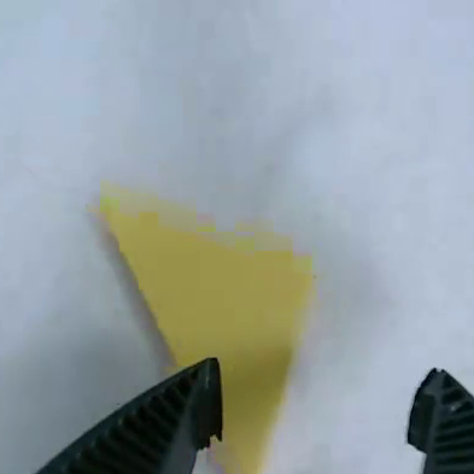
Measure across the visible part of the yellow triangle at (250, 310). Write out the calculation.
True span ≈ 4.5 cm
Opposite edges: (170, 349), (311, 281)
Span in pixels = √((311 − 170)² + (349 − 281)²) = 157 px
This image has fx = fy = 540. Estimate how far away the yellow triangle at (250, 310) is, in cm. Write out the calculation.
Depth = focal length × true span / span in pixels = 540 × 4.5 / 157 = 15.5 cm
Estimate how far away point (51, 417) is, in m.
0.154
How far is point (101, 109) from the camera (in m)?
0.167
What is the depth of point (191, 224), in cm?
16.1
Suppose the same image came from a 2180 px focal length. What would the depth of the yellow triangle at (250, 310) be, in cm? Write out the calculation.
Depth = focal length × true span / span in pixels = 2180 × 4.5 / 157 = 62.5 cm
